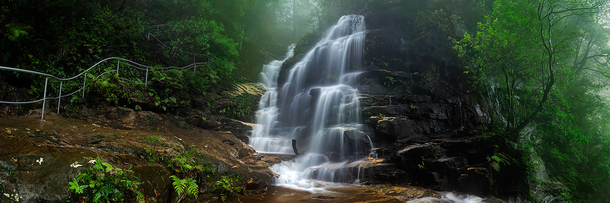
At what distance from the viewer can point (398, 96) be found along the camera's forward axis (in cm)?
1214

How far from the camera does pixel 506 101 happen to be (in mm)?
12484

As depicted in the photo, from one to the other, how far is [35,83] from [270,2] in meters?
22.1

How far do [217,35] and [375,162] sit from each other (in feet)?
34.2

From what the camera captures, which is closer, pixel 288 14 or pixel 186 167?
pixel 186 167

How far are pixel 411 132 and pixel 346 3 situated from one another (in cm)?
1621

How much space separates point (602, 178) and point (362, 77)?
1097 cm

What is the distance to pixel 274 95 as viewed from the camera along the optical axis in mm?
16016

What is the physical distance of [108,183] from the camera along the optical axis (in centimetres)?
357

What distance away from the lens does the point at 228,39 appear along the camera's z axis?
15391mm

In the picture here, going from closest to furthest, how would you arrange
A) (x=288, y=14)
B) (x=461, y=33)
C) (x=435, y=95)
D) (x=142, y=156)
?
(x=142, y=156) → (x=435, y=95) → (x=461, y=33) → (x=288, y=14)

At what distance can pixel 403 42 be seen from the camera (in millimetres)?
16172

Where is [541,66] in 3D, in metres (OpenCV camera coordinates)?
(8.43, -1.24, 9.14)

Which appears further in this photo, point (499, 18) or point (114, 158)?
point (499, 18)

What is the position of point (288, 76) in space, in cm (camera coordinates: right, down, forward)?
(-116, -172, 1759)

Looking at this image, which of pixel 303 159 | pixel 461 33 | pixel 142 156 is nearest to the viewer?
pixel 142 156

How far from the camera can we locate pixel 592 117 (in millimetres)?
13398

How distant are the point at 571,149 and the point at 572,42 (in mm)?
5292

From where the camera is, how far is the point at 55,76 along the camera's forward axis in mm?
7535

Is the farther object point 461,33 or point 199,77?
point 461,33

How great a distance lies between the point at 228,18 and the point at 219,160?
39.1 feet

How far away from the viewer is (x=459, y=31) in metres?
15.6

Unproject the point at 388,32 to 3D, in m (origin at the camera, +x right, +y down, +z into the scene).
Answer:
(5.62, -4.66, 17.34)
